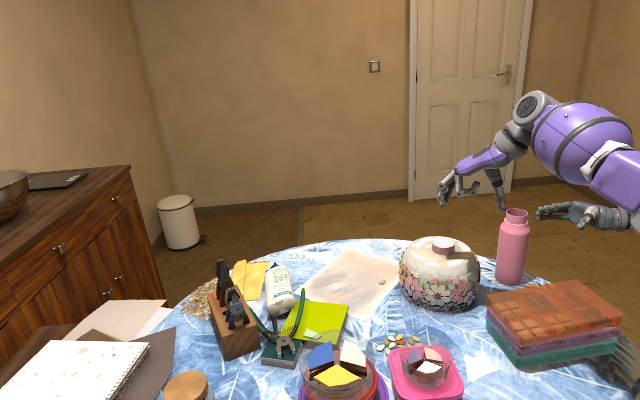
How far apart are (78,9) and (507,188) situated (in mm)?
3385

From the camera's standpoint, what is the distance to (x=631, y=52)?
266.1 cm

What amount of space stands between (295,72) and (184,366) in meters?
2.60

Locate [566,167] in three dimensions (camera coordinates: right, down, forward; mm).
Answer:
(368, -48, 577)

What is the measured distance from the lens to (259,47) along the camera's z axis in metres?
2.97

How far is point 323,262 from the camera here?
3.904ft

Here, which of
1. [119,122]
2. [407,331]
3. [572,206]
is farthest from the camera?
[119,122]

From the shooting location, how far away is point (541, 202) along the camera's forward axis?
10.419 ft

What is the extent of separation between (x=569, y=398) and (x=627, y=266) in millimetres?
2100

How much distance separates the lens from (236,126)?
320.0cm

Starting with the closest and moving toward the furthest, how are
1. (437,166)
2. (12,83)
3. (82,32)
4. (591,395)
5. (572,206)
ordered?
(591,395) → (572,206) → (12,83) → (82,32) → (437,166)

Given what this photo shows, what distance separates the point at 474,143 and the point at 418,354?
9.383ft

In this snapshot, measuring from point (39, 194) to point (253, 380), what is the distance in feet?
3.62

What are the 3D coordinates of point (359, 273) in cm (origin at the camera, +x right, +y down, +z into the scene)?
(11.4, 21.3, 111.9)

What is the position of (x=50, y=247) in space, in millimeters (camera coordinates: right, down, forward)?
(-785, 138, 1127)

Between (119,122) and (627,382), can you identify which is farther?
(119,122)

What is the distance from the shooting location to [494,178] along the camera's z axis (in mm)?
788

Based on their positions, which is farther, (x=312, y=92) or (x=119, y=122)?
(x=312, y=92)

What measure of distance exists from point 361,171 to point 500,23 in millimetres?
1537

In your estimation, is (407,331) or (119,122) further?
(119,122)

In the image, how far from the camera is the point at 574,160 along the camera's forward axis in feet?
1.85

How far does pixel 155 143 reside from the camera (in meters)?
3.11

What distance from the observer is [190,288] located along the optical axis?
8.026 feet
